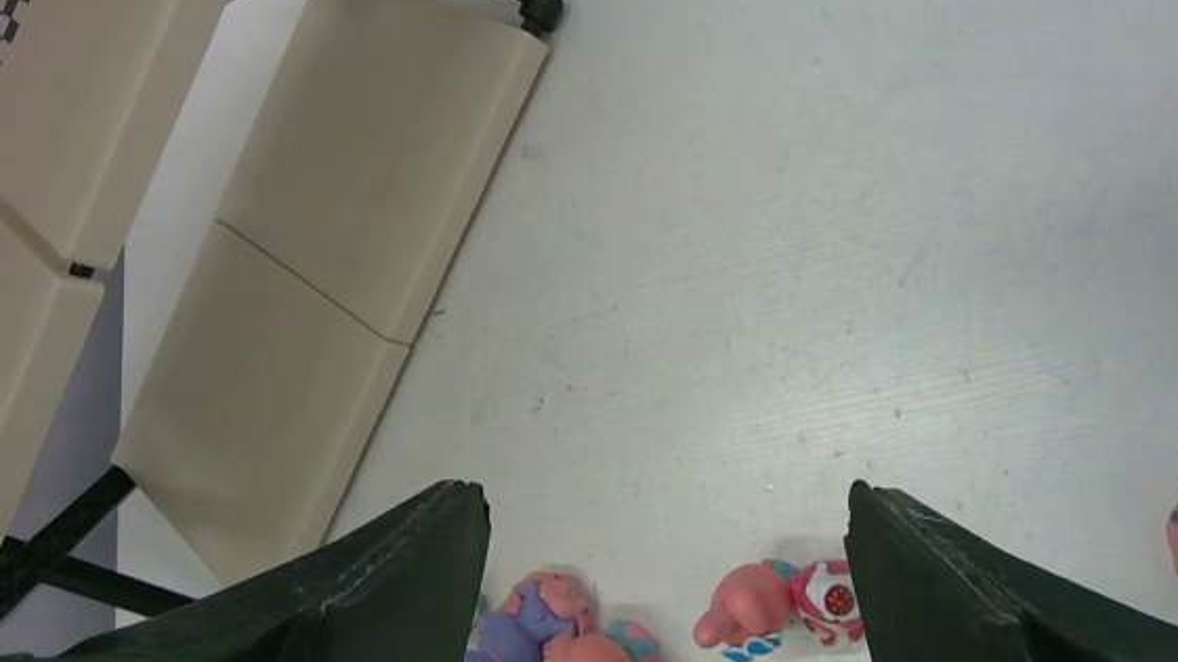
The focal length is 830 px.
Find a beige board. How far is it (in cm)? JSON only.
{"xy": [400, 91], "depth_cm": 59.0}
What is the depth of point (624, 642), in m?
0.453
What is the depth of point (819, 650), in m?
0.425
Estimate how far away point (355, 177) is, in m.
0.598
